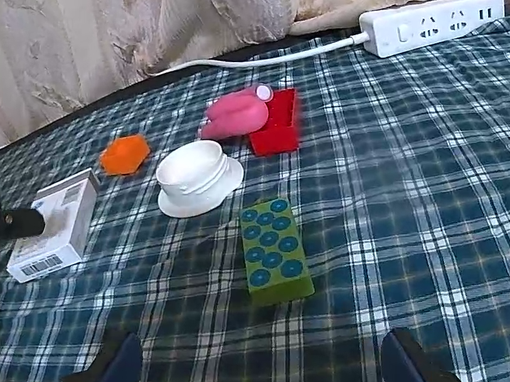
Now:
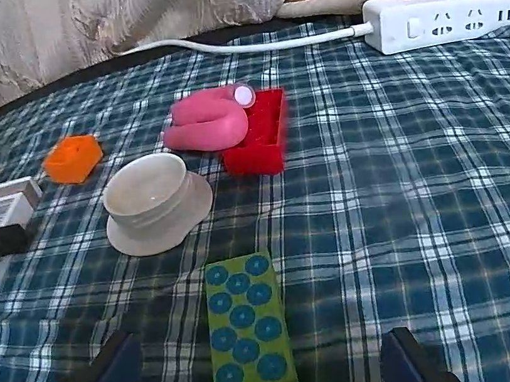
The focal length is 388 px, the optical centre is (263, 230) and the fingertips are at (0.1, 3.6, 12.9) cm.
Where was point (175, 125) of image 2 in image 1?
[210, 121]
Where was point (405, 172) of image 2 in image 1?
[394, 141]
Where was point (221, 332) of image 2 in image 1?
[253, 250]
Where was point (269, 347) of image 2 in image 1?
[289, 256]
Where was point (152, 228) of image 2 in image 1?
[197, 193]
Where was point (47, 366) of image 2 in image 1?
[110, 304]
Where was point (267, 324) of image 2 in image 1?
[287, 241]
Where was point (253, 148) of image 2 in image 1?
[274, 130]
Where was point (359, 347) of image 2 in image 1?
[358, 258]
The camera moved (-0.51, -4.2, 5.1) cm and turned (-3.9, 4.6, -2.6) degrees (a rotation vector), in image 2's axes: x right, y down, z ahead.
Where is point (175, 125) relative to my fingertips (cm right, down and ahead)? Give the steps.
In image 1: (210, 121)
Lens distortion: small
Without the rotation = (210, 121) rotated by (3.9, -4.6, 2.6) degrees = (182, 87)
Shift in y = 87 - 125 = -38 px
Pixels from centre = 87 - 230 = -143 px
Depth = (focal length · move down - pixels from centre · move ahead) / shift = (388 · (-4.2) - (-143) · 5.1) / (-38) = (-1629.6 - (-729.3)) / (-38) = -900.3 / (-38) = 23.7 cm
Right of the camera ≈ -5.6 cm
Down from the camera ≈ -6.7 cm
From the fingertips = (right, down, depth) - fingertips = (-5.6, -6.7, 23.7) - (0.1, 3.6, 12.9) = (-5.7, -10.3, 10.8) cm
Would closing now pinch that exact spot? no
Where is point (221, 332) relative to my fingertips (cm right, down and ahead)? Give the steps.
In image 1: (253, 250)
Lens distortion: small
Without the rotation = (253, 250) rotated by (3.9, -4.6, 2.6) degrees = (221, 222)
Shift in y = 222 - 332 = -110 px
Pixels from centre = 222 - 230 = -8 px
Depth = (focal length · move down - pixels from centre · move ahead) / shift = (388 · (-4.2) - (-8) · 5.1) / (-110) = (-1629.6 - (-40.8)) / (-110) = -1588.8 / (-110) = 14.4 cm
Right of the camera = (x - centre x) · depth / focal length = (221 - 263) · 14.4 / 388 = -1.6 cm
Down from the camera = (y - centre y) · depth / focal length = (332 - 230) · 14.4 / 388 = 3.8 cm
From the fingertips = (right, down, depth) - fingertips = (-1.6, 3.8, 14.4) - (0.1, 3.6, 12.9) = (-1.7, 0.2, 1.5) cm
Would closing now pinch that exact spot? maybe
